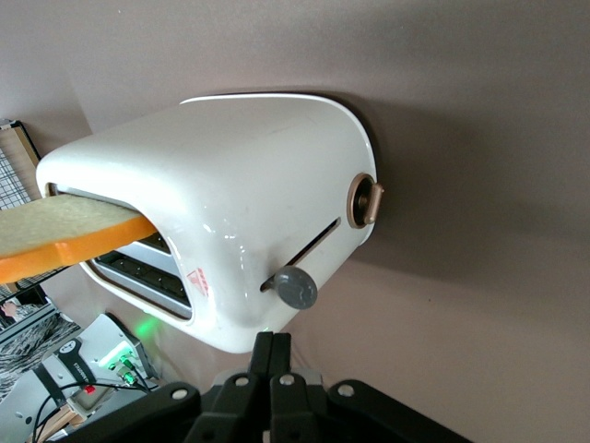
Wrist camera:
Find how much deeper point 252,51 is than point 74,187 in this image.
=> 6.7 centimetres
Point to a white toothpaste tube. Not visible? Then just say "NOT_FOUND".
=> NOT_FOUND
For this image, determine the depth of point 50,58.
=> 49.7 centimetres
